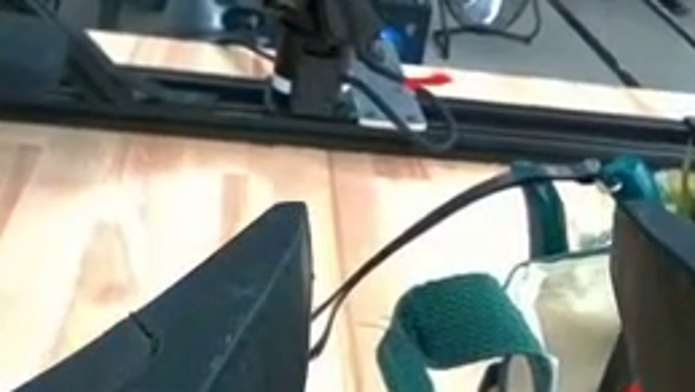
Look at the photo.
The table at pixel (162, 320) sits 0.075 m from the camera.
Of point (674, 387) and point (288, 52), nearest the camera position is point (674, 387).
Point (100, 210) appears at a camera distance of 0.514 m.
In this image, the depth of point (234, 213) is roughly 0.531 m.
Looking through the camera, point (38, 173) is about 0.539 m away.
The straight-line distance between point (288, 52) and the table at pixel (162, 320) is 0.545 m.
